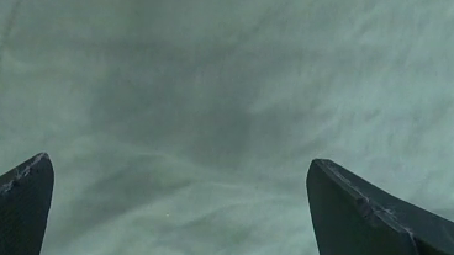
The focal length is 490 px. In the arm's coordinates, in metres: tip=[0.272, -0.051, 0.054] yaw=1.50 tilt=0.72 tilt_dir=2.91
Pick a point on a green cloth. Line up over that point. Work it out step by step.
Green cloth: pixel (231, 57)
Spot straight below the gripper: (169, 137)
Gap right in the picture ≈ 0.024 m
Gap up in the picture ≈ 0.032 m
Picture right, in the arm's axes = (cos(yaw), sin(yaw)) = (cos(1.50), sin(1.50)) = (0.071, 0.997)
Picture up, in the arm's axes = (-sin(yaw), cos(yaw)) = (-0.997, 0.071)
Move = gap right × picture right + gap up × picture up = 0.024 × (0.071, 0.997) + 0.032 × (-0.997, 0.071) = (-0.030, 0.026) m
Target = tip + move = (0.272, -0.051) + (-0.030, 0.026) = (0.242, -0.025) m
Distance to move = √((-0.030)² + 0.026²) = 0.040 m
Lined up to begin with (within 0.02 m)? 0.040 ≥ 0.02, so no
